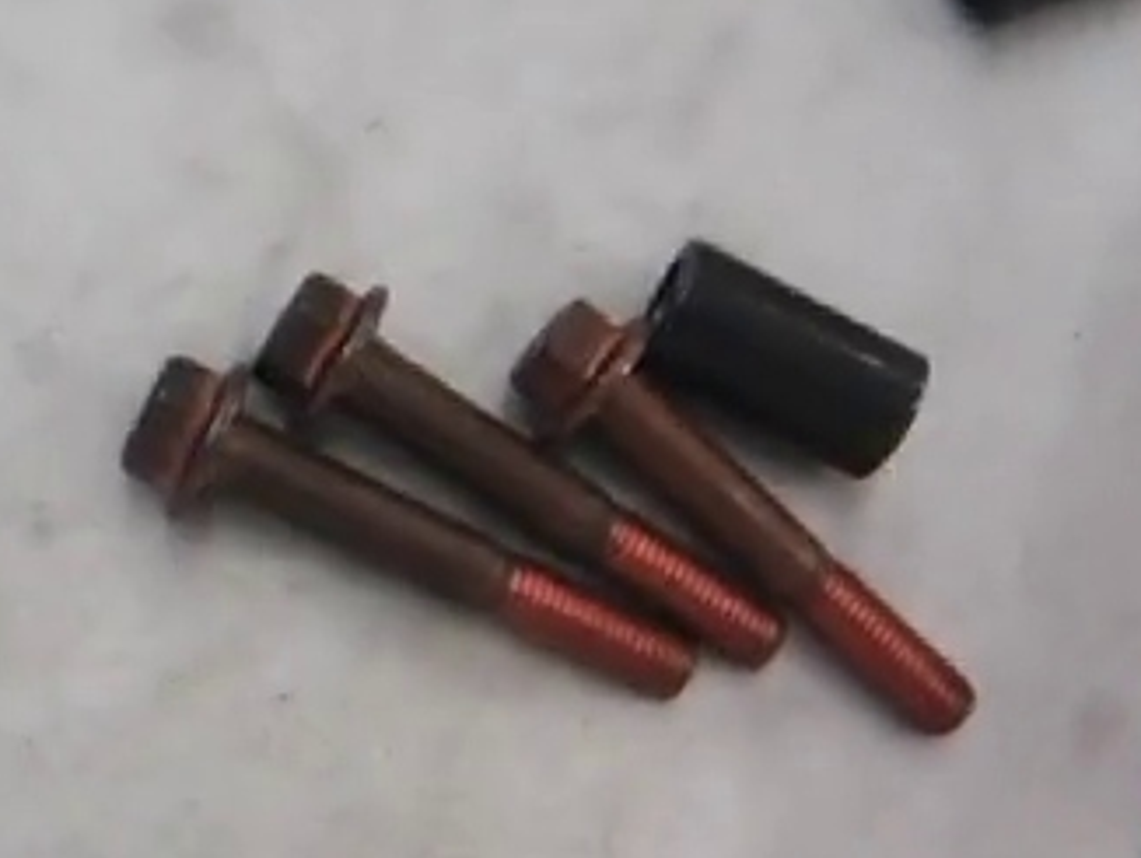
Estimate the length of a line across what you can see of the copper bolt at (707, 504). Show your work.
Actual size ≈ 7.2 cm
Opposite edges: (543, 330), (912, 723)
Size in the image = √((912 − 543)² + (723 − 330)²) = 539 px
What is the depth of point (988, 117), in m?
0.23
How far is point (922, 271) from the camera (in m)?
0.23
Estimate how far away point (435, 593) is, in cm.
21.0
